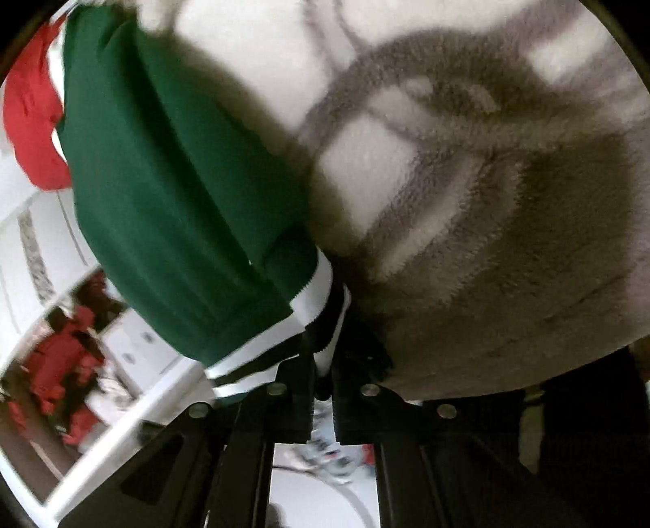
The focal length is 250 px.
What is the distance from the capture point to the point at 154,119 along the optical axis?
0.08 meters

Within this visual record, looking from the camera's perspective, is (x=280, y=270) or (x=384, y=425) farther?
(x=280, y=270)

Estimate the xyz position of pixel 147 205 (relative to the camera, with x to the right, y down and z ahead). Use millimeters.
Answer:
(-94, -36, 105)

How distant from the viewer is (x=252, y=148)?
3.11 inches

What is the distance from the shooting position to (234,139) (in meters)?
0.08

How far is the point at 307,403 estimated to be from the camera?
7.7 cm

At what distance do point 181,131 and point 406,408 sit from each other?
0.408 ft

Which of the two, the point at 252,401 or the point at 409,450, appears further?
the point at 252,401

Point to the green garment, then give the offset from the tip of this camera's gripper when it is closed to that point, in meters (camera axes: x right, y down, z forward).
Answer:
[175,182], offset (-0.069, -0.077, -0.036)

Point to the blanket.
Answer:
(466, 202)

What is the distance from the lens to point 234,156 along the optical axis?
0.08m

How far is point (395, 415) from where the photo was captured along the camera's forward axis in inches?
2.62

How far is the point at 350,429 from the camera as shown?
67 mm

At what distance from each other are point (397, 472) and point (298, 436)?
33 millimetres

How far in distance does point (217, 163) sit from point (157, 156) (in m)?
0.04

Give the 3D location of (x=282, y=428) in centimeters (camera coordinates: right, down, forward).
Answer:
(-1.4, 4.8, 6.7)

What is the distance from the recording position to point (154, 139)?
8.3 cm

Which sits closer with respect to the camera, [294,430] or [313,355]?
[294,430]

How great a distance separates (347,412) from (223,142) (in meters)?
0.10
